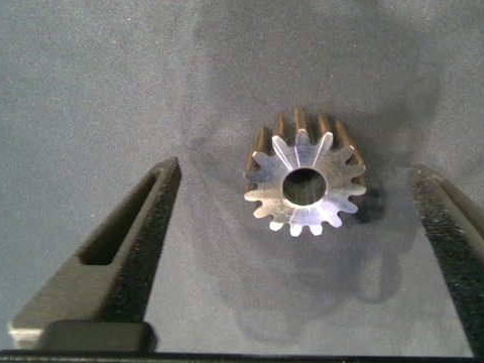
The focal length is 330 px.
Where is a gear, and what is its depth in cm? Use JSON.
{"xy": [305, 166], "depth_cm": 11.2}
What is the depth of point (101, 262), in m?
0.081
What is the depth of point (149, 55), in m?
0.122
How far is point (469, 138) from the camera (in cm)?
13.1
